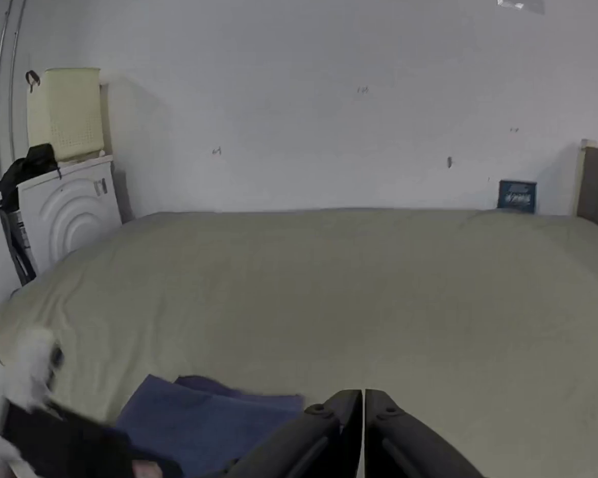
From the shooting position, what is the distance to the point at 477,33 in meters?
0.789

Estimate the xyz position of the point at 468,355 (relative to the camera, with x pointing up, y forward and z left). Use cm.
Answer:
(-14.8, 30.2, -21.0)

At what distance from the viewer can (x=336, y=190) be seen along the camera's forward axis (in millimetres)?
1151

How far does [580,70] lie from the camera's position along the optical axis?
0.667m

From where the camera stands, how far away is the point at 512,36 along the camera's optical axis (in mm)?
741

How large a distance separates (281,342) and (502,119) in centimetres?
111.6

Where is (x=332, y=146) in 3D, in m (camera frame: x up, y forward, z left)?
(0.362, 1.100, -0.119)

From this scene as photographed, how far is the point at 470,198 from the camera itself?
1.010 meters

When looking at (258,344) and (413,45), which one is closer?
(258,344)

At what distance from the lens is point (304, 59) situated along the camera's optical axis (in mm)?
1013

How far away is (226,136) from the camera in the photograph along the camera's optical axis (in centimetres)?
120.1

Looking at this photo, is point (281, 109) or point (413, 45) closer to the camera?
point (413, 45)

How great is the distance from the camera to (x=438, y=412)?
240mm

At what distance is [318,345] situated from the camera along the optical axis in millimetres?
373

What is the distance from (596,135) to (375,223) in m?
1.093

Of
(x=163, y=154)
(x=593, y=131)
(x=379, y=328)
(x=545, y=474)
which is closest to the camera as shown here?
(x=545, y=474)

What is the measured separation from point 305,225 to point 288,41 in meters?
0.753

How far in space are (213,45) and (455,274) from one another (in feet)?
4.226

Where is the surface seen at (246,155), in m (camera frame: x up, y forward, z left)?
(0.351, 1.206, 0.231)

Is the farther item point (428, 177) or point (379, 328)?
point (428, 177)

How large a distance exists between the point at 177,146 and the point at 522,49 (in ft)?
5.027

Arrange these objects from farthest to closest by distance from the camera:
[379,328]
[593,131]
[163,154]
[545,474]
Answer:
[163,154]
[593,131]
[379,328]
[545,474]

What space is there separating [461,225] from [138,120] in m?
1.524
